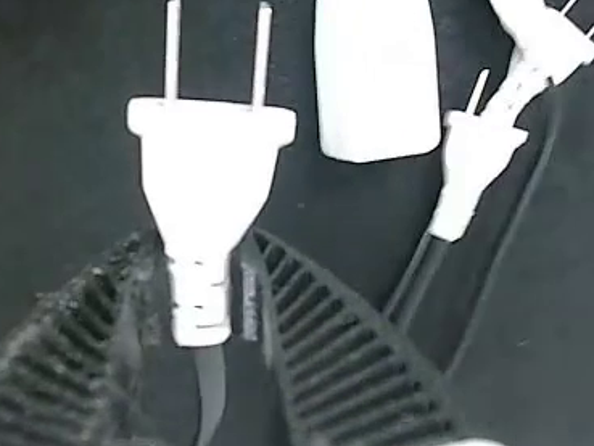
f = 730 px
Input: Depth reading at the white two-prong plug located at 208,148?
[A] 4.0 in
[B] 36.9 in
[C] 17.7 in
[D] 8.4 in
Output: A
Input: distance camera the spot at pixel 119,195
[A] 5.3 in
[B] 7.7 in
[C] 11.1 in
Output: B
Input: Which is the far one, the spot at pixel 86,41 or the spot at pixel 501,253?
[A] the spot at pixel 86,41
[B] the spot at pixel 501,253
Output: B
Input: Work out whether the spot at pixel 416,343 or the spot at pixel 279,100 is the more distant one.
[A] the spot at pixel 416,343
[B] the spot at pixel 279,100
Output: A
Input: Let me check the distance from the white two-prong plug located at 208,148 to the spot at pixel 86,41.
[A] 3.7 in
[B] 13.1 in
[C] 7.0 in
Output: A
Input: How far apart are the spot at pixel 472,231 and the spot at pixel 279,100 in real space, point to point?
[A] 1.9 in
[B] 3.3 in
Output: B
